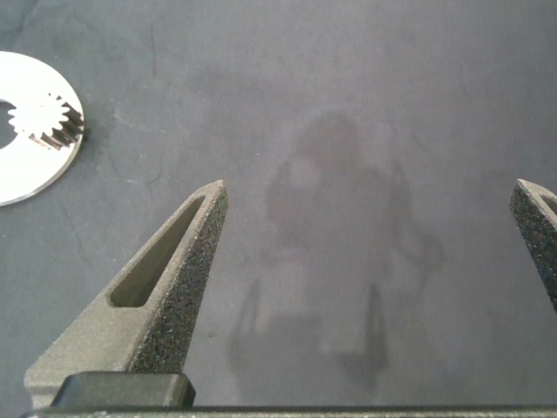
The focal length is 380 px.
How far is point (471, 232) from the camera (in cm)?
35.7
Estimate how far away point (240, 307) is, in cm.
31.3
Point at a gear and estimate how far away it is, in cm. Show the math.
Position in the image: (46, 121)
Edge pixels: (36, 142), (57, 97)
Apparent span = √((57 − 36)² + (142 − 97)²) = 50 px
Physical span ≈ 4.0 cm
Distance from the camera = focal length × physical span ÷ apparent span = 380 × 4.0 ÷ 50 = 30.4 cm
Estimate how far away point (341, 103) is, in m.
0.369
